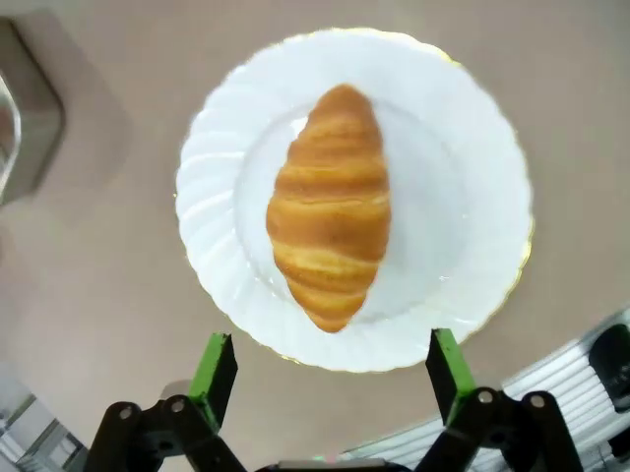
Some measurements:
the croissant near (x=329, y=206) to the white scalloped plate near (x=472, y=198) dist ... 88 mm
width across the croissant near (x=329, y=206) ... 62 mm
longest extent of the croissant near (x=329, y=206) ... 121 mm
